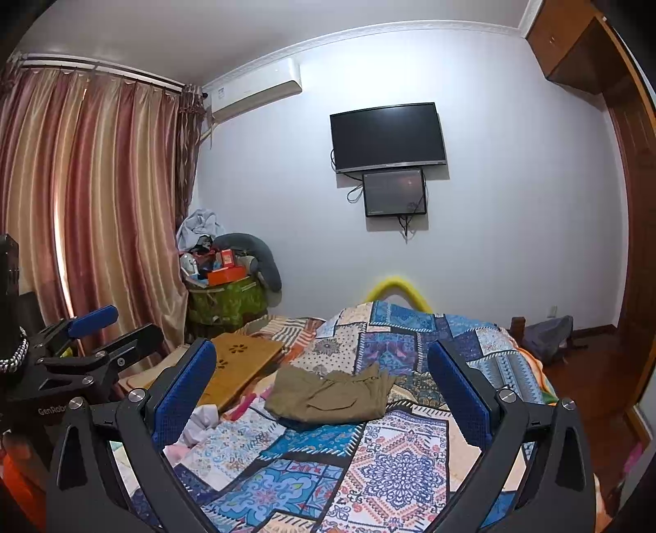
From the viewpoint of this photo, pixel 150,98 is 137.1 cm away.
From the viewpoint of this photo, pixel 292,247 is 183.1 cm away.
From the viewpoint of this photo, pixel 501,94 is 106.2 cm away.
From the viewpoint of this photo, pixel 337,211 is 166.6 cm away.
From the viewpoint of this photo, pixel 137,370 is 120.7 cm away.
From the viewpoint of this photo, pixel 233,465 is 36.7 cm away.
